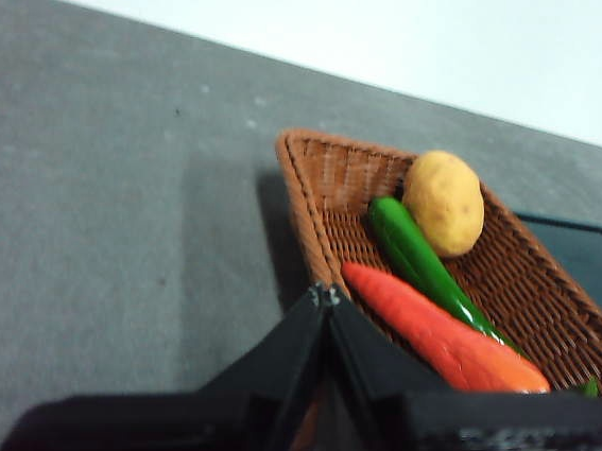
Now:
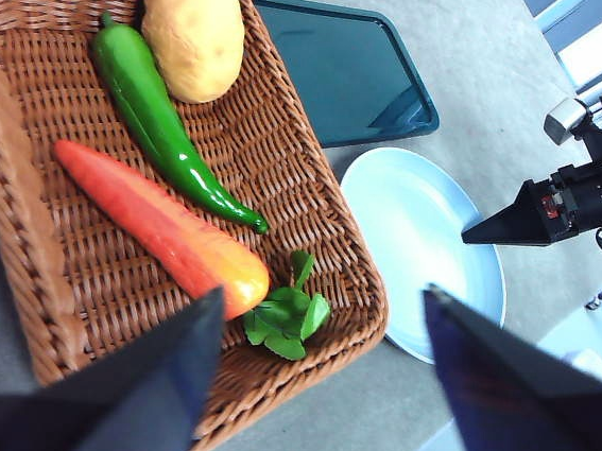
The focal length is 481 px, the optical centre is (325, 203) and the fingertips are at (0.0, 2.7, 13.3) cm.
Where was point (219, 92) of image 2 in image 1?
[465, 245]
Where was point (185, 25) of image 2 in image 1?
[438, 189]
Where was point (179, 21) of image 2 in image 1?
[434, 186]
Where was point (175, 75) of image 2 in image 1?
[430, 229]
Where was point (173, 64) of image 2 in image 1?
[428, 219]
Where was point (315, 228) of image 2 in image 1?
[590, 362]
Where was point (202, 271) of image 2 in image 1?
[477, 365]
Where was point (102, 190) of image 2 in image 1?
[381, 292]
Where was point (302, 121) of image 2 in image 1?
[551, 261]
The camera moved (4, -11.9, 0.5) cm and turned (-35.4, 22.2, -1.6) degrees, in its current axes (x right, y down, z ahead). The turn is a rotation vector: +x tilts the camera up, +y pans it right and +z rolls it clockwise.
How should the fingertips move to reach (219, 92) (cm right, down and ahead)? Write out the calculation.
Match in image 1: (465, 245)
Lens distortion: small
Without the rotation = (465, 245) rotated by (35.4, -22.2, 1.6) degrees = (278, -77)
Parallax in y = -77 - 92 = -169 px
Pixels from centre = -77 - 203 = -280 px
Depth = (focal length * move down - pixels from centre * move ahead) / parallax = (481 * (-11.9) - (-280) * 0.5) / (-169) = (-5723.9 - (-140)) / (-169) = -5583.9 / (-169) = 33.0 cm
Right of the camera = (x - centre x) * depth / focal length = (219 - 325) * 33.0 / 481 = -7.3 cm
Down from the camera = (y - centre y) * depth / focal length = (92 - 203) * 33.0 / 481 = -7.6 cm
From the fingertips = (right, down, depth) - fingertips = (-7.3, -7.6, 33.0) - (0.0, 2.7, 13.3) = (-7.3, -10.3, 19.7) cm
Would closing now pinch that exact spot? no
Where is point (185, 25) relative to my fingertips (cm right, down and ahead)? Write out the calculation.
Match in image 1: (438, 189)
Lens distortion: small
Without the rotation = (438, 189) rotated by (35.4, -22.2, 1.6) degrees = (252, -160)
Parallax in y = -160 - 25 = -185 px
Pixels from centre = -160 - 203 = -363 px
Depth = (focal length * move down - pixels from centre * move ahead) / parallax = (481 * (-11.9) - (-363) * 0.5) / (-185) = (-5723.9 - (-181.5)) / (-185) = -5542.4 / (-185) = 30.0 cm
Right of the camera = (x - centre x) * depth / focal length = (185 - 325) * 30.0 / 481 = -8.7 cm
Down from the camera = (y - centre y) * depth / focal length = (25 - 203) * 30.0 / 481 = -11.1 cm
From the fingertips = (right, down, depth) - fingertips = (-8.7, -11.1, 30.0) - (0.0, 2.7, 13.3) = (-8.7, -13.8, 16.7) cm
Would closing now pinch that exact spot? no
